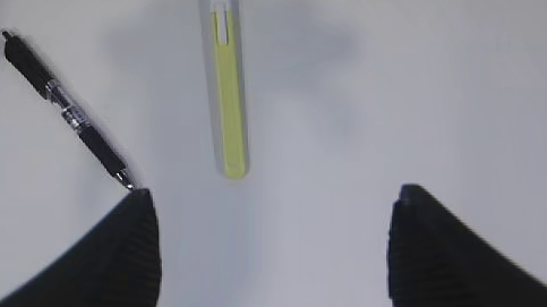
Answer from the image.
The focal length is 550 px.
> The black pen at (17, 51) within 0.4 metres of the fingers' ends?
Yes
